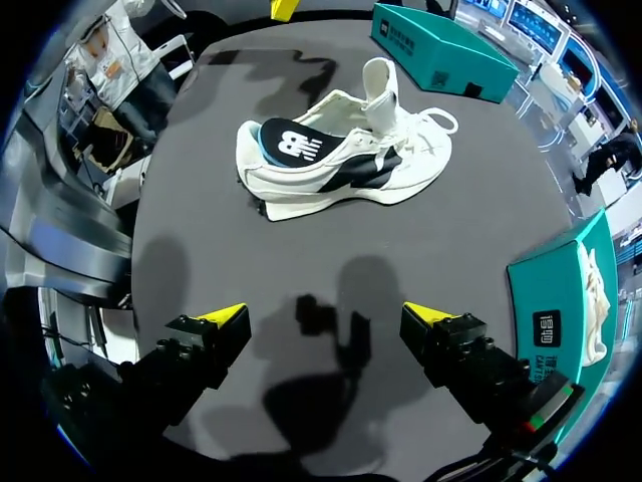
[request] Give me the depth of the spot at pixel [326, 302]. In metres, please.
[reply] The spot at pixel [326, 302] lies at roughly 0.239 meters from the camera.
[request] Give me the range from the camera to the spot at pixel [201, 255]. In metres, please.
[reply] The estimated depth of the spot at pixel [201, 255] from the camera is 0.261 meters.
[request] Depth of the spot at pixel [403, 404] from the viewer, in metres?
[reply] The spot at pixel [403, 404] sits 0.189 meters from the camera.
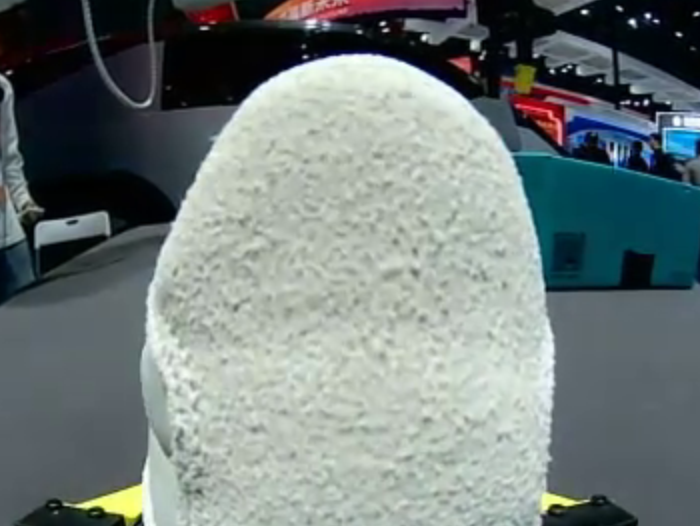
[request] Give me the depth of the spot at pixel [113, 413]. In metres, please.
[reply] The spot at pixel [113, 413] lies at roughly 0.187 meters from the camera.
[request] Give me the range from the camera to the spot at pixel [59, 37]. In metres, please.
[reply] The estimated depth of the spot at pixel [59, 37] from the camera is 2.283 meters.
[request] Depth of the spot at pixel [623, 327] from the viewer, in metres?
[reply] The spot at pixel [623, 327] sits 0.319 meters from the camera.
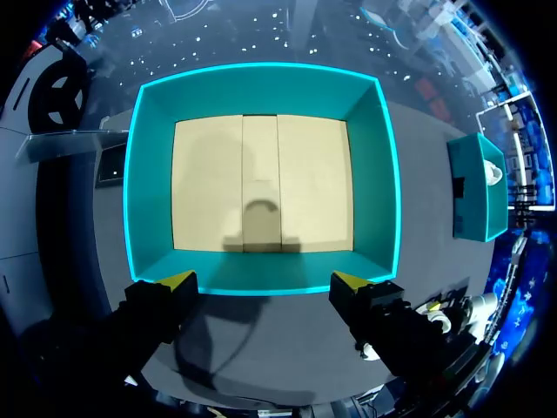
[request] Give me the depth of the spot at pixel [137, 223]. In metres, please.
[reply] The spot at pixel [137, 223] lies at roughly 0.212 meters from the camera.
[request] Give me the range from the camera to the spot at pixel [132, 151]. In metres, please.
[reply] The estimated depth of the spot at pixel [132, 151] from the camera is 0.196 meters.
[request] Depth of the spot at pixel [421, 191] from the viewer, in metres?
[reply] The spot at pixel [421, 191] sits 0.349 meters from the camera.
